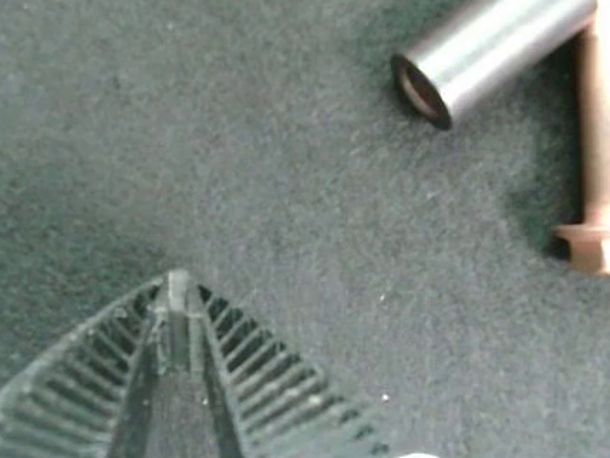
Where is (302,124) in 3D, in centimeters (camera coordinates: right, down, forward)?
(-0.1, -2.4, 14.5)

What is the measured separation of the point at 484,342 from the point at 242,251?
59mm

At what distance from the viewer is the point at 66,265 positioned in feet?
0.46

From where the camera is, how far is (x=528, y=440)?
0.504 ft

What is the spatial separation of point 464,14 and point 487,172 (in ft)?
0.12

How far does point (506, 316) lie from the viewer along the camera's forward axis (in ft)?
0.50

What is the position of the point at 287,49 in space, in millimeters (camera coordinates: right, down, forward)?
(-4, -40, 143)

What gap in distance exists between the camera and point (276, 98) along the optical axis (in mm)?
144

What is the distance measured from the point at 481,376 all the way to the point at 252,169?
0.231ft

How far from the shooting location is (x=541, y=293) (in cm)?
15.2

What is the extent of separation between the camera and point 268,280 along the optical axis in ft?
0.48

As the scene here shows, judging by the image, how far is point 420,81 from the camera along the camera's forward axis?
5.46 inches

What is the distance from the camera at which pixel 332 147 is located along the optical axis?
14.6 centimetres

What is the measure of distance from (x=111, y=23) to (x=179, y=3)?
0.02 meters

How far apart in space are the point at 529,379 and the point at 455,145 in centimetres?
5.6

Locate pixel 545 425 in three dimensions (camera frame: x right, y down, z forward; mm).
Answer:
(55, 45, 154)

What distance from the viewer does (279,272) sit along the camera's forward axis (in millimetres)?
146
